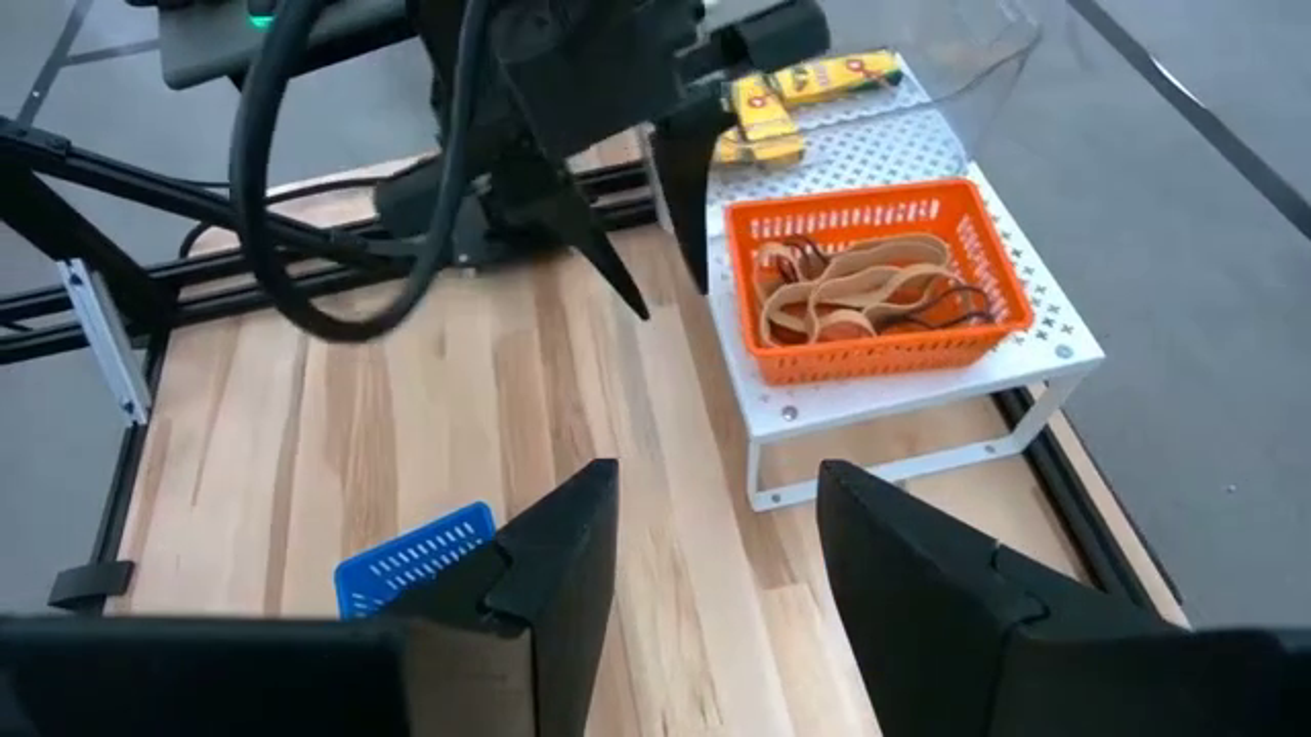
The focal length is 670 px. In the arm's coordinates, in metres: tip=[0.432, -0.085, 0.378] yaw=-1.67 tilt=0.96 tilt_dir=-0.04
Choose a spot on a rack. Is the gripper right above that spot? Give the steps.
Rack: pixel (881, 396)
Going straight down, the gripper lands at: (728, 735)
Gap right in the picture ≈ 0.102 m
Gap up in the picture ≈ 0.166 m
Picture right, in the arm's axes = (cos(yaw), sin(yaw)) = (cos(-1.67), sin(-1.67)) = (-0.099, -0.995)
Picture up, in the arm's axes = (-sin(yaw), cos(yaw)) = (0.995, -0.099)
Move = gap right · picture right + gap up · picture up = 0.102 · (-0.099, -0.995) + 0.166 · (0.995, -0.099) = (0.155, -0.118) m
Goal = tip + move = (0.432, -0.085) + (0.155, -0.118) = (0.587, -0.203) m
Distance to move = √(0.155² + (-0.118)²) = 0.195 m
Lined up (within 0.02 m)? 0.195 ≥ 0.02, so no
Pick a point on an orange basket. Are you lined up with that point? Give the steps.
Orange basket: pixel (881, 277)
Going straight down, the gripper lands at: (728, 735)
Gap right in the picture ≈ 0.110 m
Gap up in the picture ≈ 0.236 m
Picture right, in the arm's axes = (cos(yaw), sin(yaw)) = (cos(-1.67), sin(-1.67)) = (-0.099, -0.995)
Picture up, in the arm's axes = (-sin(yaw), cos(yaw)) = (0.995, -0.099)
Move = gap right · picture right + gap up · picture up = 0.110 · (-0.099, -0.995) + 0.236 · (0.995, -0.099) = (0.224, -0.133) m
Goal = tip + move = (0.432, -0.085) + (0.224, -0.133) = (0.656, -0.218) m
Distance to move = √(0.224² + (-0.133)²) = 0.261 m
Lined up (within 0.02 m)? 0.261 ≥ 0.02, so no
